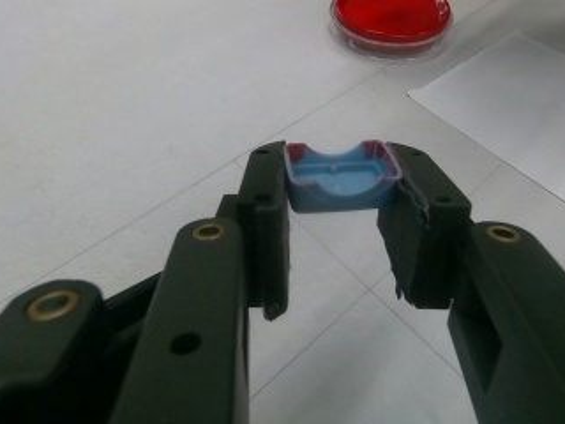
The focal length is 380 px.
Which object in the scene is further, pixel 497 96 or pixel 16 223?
pixel 497 96

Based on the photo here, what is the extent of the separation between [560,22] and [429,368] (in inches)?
10.50

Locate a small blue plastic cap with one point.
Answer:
(339, 177)

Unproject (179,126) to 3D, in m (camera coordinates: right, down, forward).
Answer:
(-0.055, -0.046, 0.210)

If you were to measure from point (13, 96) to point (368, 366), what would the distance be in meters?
0.239

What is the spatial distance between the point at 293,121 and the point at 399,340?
12.5cm

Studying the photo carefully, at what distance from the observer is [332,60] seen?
0.238 m

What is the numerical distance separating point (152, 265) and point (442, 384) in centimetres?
12.0

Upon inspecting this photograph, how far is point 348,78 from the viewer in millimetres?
228

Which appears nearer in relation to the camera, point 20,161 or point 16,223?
point 16,223

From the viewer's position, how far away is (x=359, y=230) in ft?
0.550

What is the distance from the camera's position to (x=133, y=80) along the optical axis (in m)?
0.233

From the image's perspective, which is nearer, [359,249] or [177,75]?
[359,249]

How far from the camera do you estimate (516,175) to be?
0.593 ft

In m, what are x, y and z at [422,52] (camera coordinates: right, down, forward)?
(0.089, -0.101, 0.236)

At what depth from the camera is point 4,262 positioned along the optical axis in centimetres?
16.6

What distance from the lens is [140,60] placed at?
24.4cm

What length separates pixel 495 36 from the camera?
0.248 m
